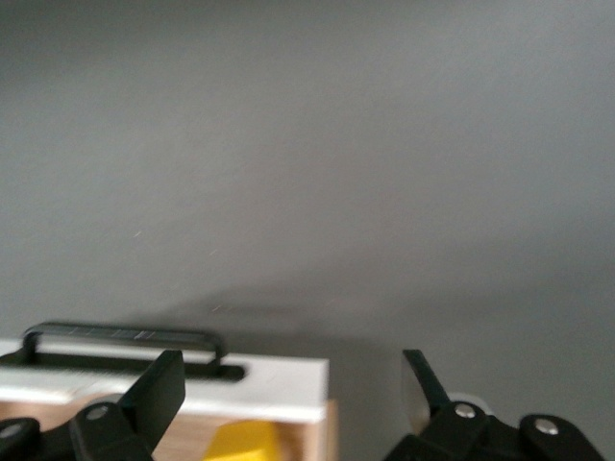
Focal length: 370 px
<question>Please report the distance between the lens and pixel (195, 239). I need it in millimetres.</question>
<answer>About 432 millimetres</answer>
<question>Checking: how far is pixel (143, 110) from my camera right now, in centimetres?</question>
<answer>About 42 centimetres</answer>
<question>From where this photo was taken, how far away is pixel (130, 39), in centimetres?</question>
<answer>About 41 centimetres</answer>
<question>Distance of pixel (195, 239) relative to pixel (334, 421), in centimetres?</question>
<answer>About 27 centimetres</answer>
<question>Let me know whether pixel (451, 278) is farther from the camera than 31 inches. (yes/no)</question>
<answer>No</answer>
